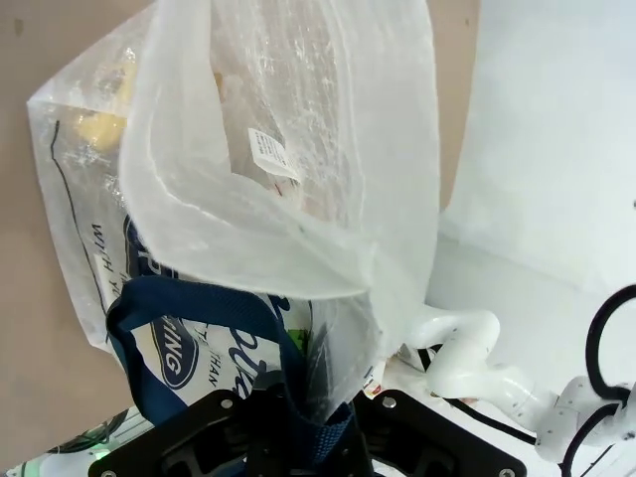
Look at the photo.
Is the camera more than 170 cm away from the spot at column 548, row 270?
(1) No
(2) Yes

1

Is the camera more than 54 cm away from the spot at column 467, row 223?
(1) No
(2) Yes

2

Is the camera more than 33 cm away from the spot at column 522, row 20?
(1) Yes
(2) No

1

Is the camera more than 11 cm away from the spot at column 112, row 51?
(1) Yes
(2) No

1

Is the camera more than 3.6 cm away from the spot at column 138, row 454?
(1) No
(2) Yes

2

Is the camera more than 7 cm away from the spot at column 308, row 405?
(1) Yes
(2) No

1

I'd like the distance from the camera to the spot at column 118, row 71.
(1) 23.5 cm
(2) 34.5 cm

1

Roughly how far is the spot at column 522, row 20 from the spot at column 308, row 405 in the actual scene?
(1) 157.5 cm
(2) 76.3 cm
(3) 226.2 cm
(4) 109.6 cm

4

